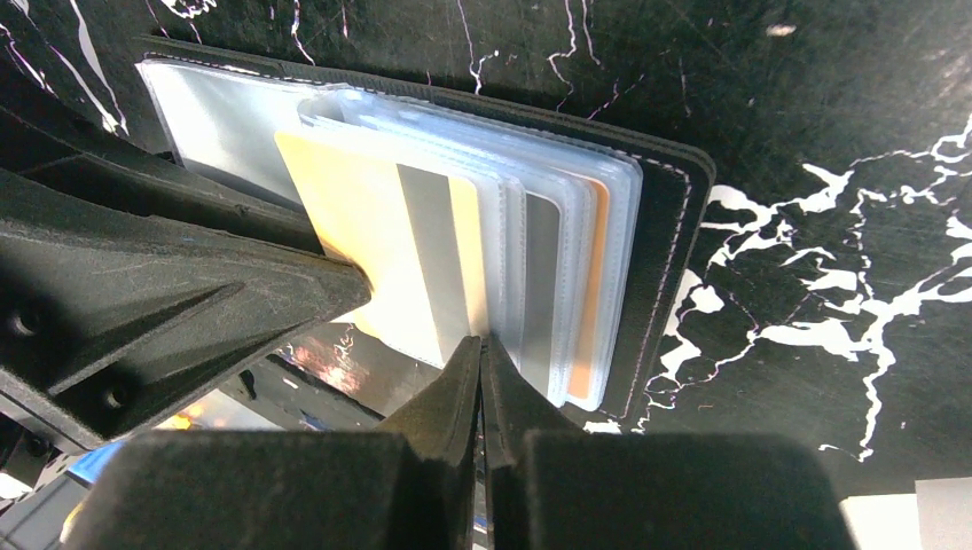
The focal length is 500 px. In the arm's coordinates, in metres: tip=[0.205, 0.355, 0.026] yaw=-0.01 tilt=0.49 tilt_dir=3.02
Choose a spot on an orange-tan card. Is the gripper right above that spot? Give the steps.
Orange-tan card: pixel (355, 218)
Going straight down, the gripper lands at: (500, 313)
Gap right in the image: about -0.034 m
Gap up in the image: about 0.039 m
Image right, in the arm's axes = (cos(yaw), sin(yaw)) = (cos(-0.01), sin(-0.01)) = (1.000, -0.010)
Image up, in the arm's axes = (-sin(yaw), cos(yaw)) = (0.010, 1.000)
Move = gap right * image right + gap up * image up = -0.034 * (1.000, -0.010) + 0.039 * (0.010, 1.000) = (-0.034, 0.039) m
Target = tip + move = (0.205, 0.355) + (-0.034, 0.039) = (0.171, 0.394) m
Distance to move = sqrt((-0.034)^2 + 0.039^2) = 0.052 m
Lined up (within 0.02 m)? 0.052 >= 0.02, so no
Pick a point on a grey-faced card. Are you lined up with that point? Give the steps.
Grey-faced card: pixel (540, 275)
Going straight down, the gripper lands at: (500, 313)
Gap right in the image: about 0.017 m
Gap up in the image: about 0.040 m
Image right, in the arm's axes = (cos(yaw), sin(yaw)) = (cos(-0.01), sin(-0.01)) = (1.000, -0.010)
Image up, in the arm's axes = (-sin(yaw), cos(yaw)) = (0.010, 1.000)
Move = gap right * image right + gap up * image up = 0.017 * (1.000, -0.010) + 0.040 * (0.010, 1.000) = (0.017, 0.040) m
Target = tip + move = (0.205, 0.355) + (0.017, 0.040) = (0.222, 0.395) m
Distance to move = sqrt(0.017^2 + 0.040^2) = 0.043 m
Lined up (within 0.02 m)? 0.043 >= 0.02, so no
